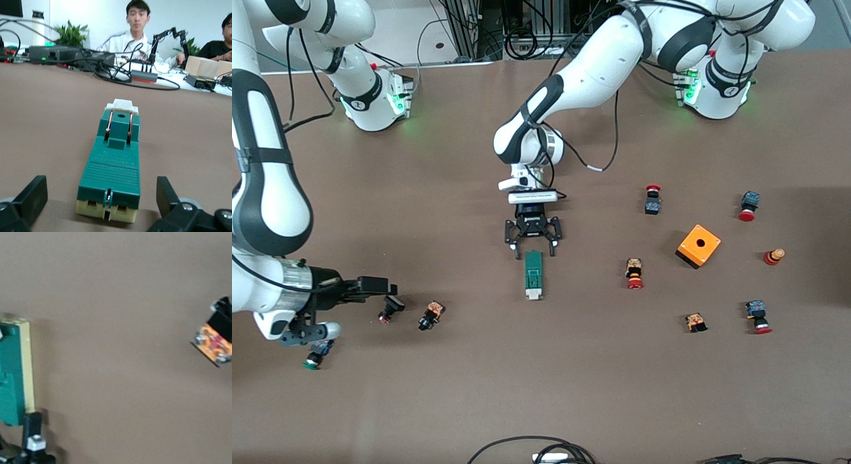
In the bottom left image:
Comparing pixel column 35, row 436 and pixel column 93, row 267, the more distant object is pixel column 35, row 436.
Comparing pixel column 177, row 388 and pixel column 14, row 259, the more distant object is pixel column 14, row 259.
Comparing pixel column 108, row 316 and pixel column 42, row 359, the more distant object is pixel column 42, row 359.
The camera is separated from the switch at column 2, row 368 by 47.2 cm.
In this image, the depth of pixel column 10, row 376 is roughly 48.6 cm.
